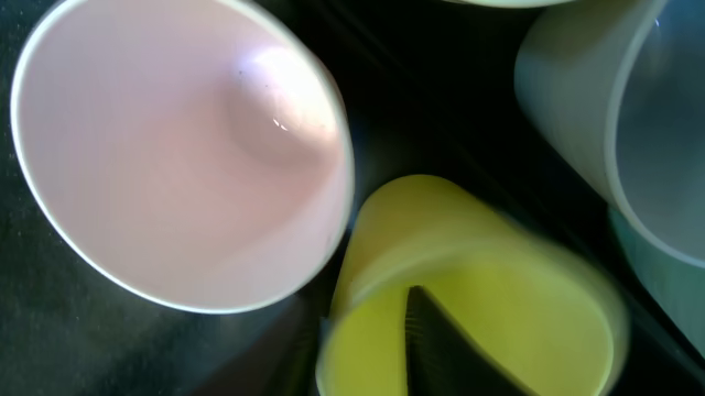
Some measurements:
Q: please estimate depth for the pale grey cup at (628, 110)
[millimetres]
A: 139
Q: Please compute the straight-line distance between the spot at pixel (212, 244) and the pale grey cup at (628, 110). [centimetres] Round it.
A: 16
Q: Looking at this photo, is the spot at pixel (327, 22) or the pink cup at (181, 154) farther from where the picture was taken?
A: spot at pixel (327, 22)
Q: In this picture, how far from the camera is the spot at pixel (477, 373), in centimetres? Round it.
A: 6
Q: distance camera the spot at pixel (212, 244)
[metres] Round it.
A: 0.10
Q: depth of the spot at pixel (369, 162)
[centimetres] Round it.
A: 16
